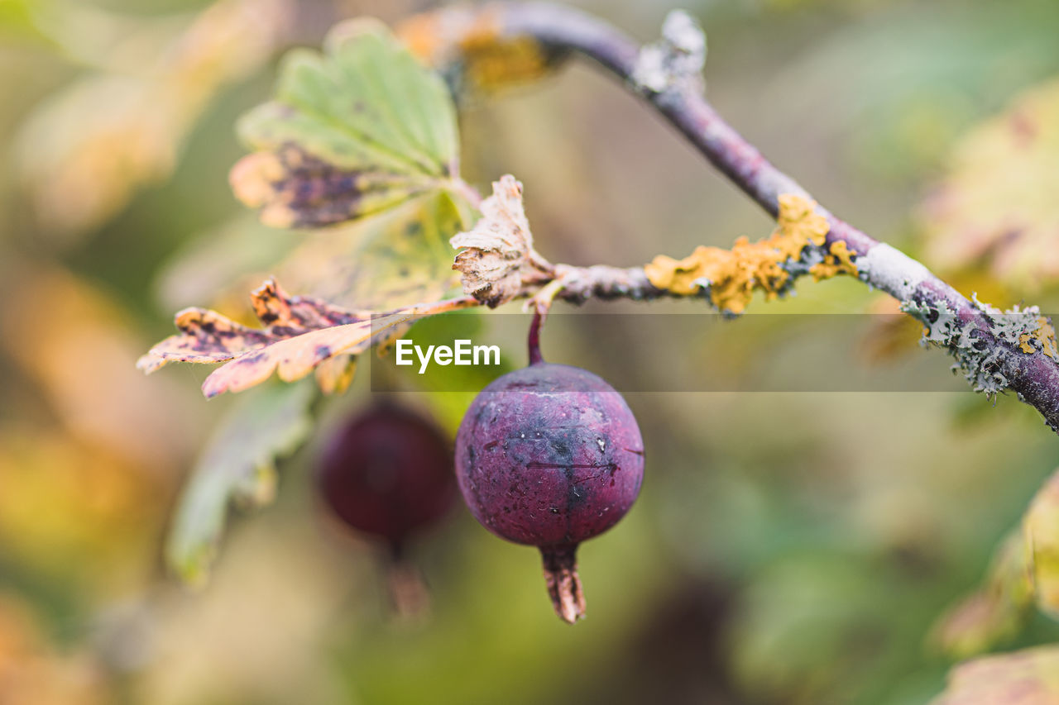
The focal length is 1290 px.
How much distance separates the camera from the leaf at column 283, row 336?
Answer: I'd estimate 3.7 inches.
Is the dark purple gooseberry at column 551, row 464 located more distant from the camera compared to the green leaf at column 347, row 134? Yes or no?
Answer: no
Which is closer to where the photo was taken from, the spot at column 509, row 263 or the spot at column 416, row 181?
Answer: That would be the spot at column 509, row 263.
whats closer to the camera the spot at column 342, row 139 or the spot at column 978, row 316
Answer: The spot at column 978, row 316 is in front.
